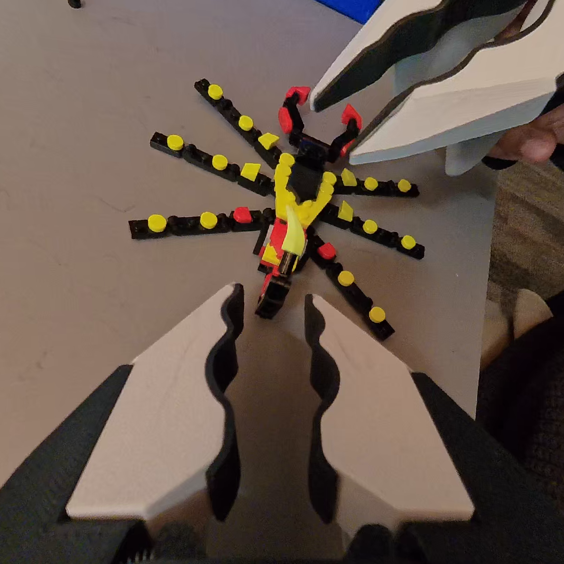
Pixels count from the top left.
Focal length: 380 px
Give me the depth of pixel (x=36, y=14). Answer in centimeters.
23.2 centimeters
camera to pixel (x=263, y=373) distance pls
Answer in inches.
6.5 inches
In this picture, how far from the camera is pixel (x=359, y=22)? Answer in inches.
13.4 inches
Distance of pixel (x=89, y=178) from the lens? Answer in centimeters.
19.0 centimeters
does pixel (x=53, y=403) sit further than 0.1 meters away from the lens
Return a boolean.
True
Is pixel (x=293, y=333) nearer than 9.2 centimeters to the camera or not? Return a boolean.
False
